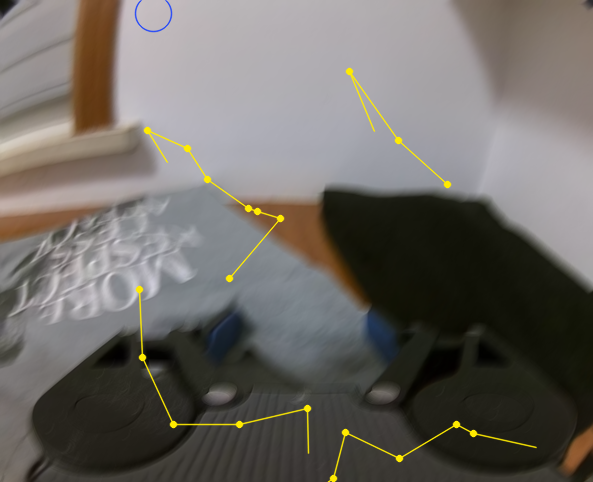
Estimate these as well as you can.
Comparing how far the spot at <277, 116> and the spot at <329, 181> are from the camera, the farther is the spot at <329, 181>.
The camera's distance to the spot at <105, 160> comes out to twenty-nine centimetres.
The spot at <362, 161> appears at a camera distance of thirty-six centimetres.
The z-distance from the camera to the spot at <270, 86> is twenty-nine centimetres.
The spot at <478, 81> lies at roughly thirty centimetres from the camera.
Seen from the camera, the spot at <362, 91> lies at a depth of thirty-one centimetres.
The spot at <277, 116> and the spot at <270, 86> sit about four centimetres from each other.
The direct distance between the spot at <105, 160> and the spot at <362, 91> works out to thirty-six centimetres.
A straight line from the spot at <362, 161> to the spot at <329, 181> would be six centimetres long.
